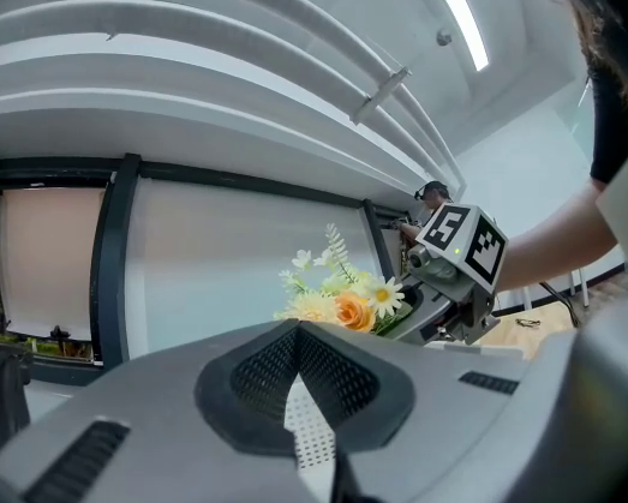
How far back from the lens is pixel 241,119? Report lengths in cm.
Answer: 64.8
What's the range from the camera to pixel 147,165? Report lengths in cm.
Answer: 59.1
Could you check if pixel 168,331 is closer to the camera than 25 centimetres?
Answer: No
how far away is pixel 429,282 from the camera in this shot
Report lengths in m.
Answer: 0.189
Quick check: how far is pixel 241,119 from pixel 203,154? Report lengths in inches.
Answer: 9.5
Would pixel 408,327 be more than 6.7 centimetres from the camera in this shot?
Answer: Yes
